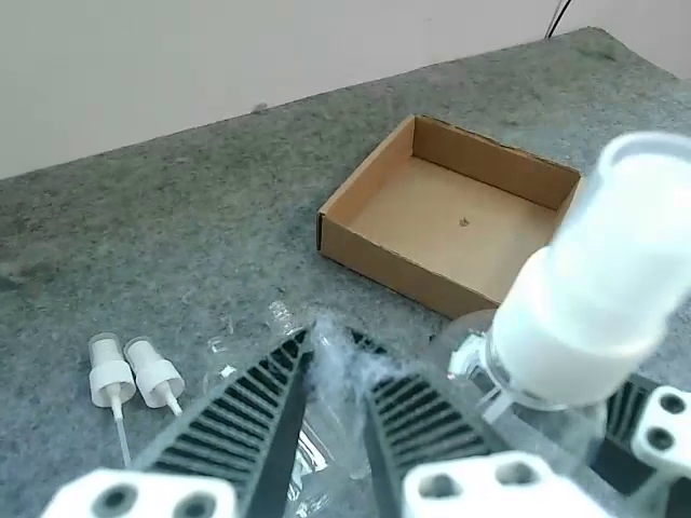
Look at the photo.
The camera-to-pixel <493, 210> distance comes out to 15.5 inches.
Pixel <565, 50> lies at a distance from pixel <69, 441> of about 24.1 inches.
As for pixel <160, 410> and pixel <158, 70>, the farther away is pixel <158, 70>.
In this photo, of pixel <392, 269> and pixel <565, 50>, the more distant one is pixel <565, 50>.
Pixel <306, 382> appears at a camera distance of 4.3 inches.
